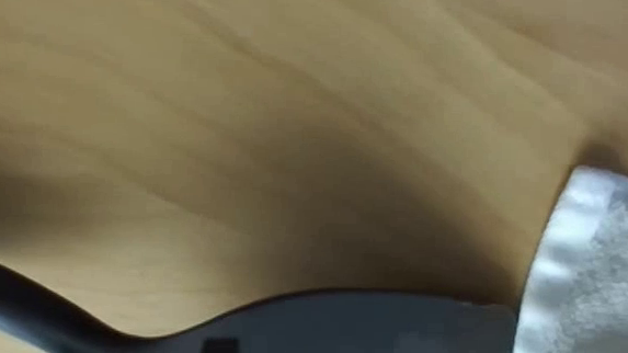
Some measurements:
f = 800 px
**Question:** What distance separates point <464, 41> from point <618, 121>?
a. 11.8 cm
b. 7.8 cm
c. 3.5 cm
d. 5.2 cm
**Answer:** d

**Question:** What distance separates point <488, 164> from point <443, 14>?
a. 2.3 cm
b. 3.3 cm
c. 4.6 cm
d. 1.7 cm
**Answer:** c

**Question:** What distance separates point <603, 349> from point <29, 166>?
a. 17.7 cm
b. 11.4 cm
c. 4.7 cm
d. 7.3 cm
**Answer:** a

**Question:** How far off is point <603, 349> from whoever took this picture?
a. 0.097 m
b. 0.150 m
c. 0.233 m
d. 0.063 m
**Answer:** c

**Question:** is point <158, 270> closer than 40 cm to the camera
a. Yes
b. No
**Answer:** a

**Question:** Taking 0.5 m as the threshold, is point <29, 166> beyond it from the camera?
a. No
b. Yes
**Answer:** a

